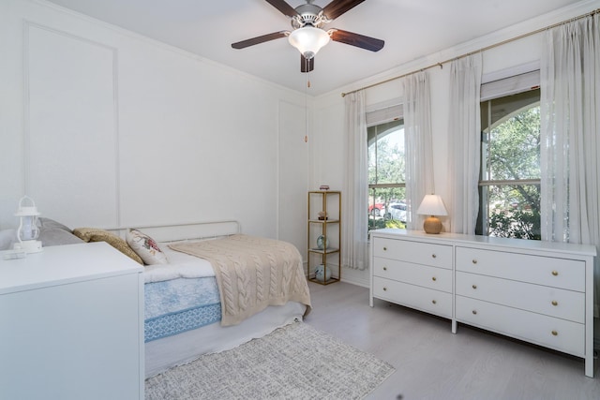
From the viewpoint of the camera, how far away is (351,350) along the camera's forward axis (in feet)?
7.28

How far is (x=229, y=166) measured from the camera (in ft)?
11.9

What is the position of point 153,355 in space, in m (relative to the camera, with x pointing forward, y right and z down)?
(1.89, -0.95, 1.01)

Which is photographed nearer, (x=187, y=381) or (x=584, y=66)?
(x=187, y=381)

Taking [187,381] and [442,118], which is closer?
[187,381]

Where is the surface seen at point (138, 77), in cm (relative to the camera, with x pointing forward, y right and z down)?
(287, -159, -120)

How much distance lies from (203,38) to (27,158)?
6.06 feet

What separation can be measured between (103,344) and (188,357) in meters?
1.18

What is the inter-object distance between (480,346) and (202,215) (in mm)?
2924

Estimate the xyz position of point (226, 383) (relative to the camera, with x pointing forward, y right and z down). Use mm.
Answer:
(1832, -462, 1152)

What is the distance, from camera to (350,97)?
401cm

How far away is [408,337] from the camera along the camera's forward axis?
96.7 inches

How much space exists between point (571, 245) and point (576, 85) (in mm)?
1260

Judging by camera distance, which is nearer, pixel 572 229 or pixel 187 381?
pixel 187 381

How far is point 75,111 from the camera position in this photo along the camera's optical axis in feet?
8.25

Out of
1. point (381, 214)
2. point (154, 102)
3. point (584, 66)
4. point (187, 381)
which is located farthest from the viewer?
point (381, 214)

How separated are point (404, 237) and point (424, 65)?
1.96 metres

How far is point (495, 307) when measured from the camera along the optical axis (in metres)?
2.31

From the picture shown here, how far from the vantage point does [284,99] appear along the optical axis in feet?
13.7

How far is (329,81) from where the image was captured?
3951mm

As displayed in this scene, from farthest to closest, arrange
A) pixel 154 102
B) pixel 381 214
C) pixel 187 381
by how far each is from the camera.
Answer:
pixel 381 214 > pixel 154 102 > pixel 187 381

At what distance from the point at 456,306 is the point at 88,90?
3.74 meters

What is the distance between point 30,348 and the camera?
0.92m
